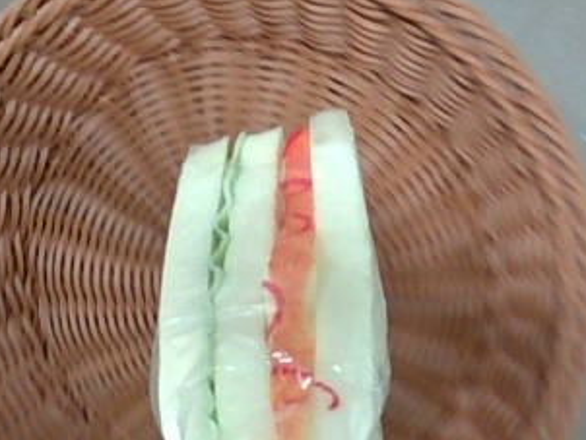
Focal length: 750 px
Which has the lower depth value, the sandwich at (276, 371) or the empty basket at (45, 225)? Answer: sandwich
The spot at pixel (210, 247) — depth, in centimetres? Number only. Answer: 17.7
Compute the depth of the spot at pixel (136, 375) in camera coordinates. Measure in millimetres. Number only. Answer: 359
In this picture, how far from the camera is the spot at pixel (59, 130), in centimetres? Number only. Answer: 34.8
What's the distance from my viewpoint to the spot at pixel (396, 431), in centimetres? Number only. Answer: 35.1
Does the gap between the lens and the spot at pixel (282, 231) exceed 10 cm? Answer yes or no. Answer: Yes
